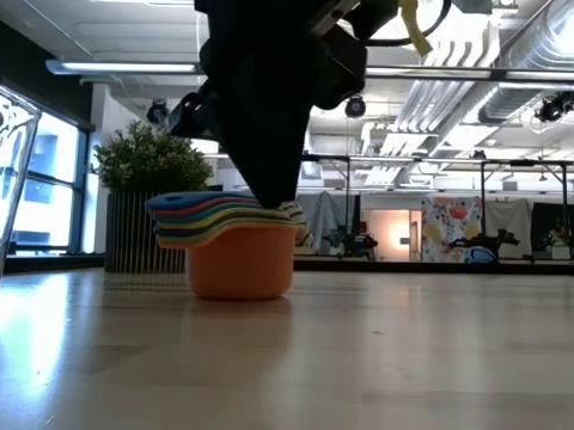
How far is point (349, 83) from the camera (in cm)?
28.2
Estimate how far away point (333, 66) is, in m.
0.27
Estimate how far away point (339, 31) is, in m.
0.27
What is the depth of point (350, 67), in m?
0.27
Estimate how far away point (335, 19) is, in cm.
21.6
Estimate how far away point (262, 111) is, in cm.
21.1
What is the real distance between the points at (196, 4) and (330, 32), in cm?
8.8
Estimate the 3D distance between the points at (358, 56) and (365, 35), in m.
0.07
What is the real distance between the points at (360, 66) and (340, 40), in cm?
2.2
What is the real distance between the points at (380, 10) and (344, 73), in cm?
8.6
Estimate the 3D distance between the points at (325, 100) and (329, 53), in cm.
5.0
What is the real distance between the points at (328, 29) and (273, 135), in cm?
9.2
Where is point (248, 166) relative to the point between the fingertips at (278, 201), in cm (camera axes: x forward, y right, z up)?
0.1, -1.8, 2.1
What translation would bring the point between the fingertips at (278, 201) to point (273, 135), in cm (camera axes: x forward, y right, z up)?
-1.4, -0.1, 3.6
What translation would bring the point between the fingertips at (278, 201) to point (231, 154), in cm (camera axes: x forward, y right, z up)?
0.7, -3.0, 2.9
